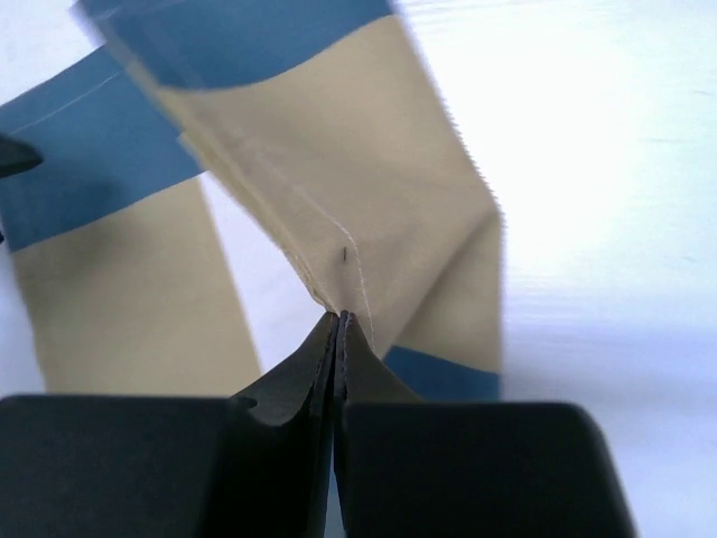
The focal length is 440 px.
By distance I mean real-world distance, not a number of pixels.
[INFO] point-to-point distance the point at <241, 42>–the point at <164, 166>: 9.4 centimeters
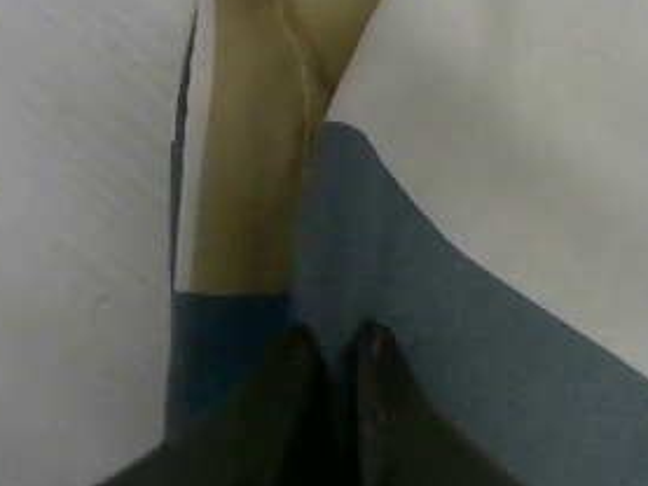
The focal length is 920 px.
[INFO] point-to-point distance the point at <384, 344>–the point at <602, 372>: 6.9 centimeters
